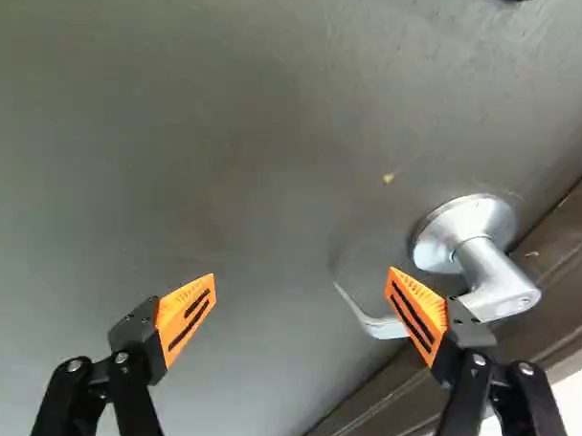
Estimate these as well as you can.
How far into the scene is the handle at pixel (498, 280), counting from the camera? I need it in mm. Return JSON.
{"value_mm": 142}
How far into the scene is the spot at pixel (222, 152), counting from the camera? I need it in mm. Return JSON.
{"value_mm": 155}
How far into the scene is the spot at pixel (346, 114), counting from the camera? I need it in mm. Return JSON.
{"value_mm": 145}
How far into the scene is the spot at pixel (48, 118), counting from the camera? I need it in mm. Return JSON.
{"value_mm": 141}
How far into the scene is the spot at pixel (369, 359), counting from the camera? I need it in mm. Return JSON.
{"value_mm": 314}
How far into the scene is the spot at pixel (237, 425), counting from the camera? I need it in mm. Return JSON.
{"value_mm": 454}
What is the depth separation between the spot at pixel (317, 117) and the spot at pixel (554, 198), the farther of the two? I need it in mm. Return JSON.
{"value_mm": 32}
